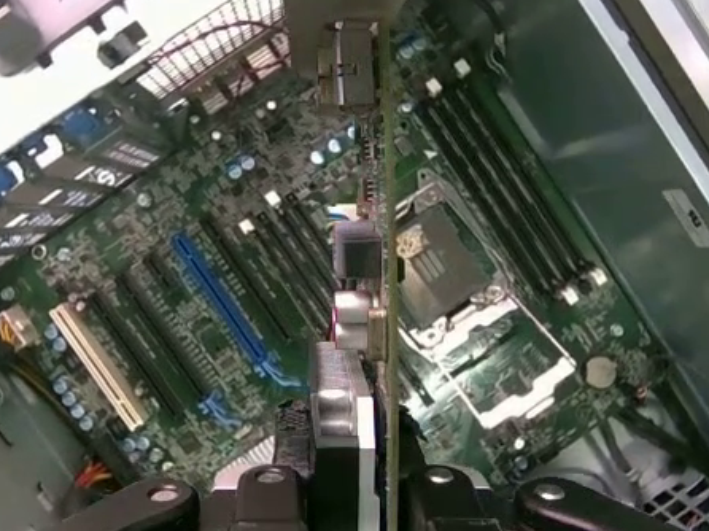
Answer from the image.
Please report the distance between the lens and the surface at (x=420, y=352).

About 38.3 cm.

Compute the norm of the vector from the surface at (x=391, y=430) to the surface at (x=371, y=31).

About 7.5 cm.

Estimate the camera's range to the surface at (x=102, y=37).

About 21.7 cm.

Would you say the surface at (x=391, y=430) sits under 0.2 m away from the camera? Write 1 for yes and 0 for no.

1

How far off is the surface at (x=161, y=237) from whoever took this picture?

About 36.8 cm.

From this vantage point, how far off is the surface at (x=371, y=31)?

About 11.9 cm.

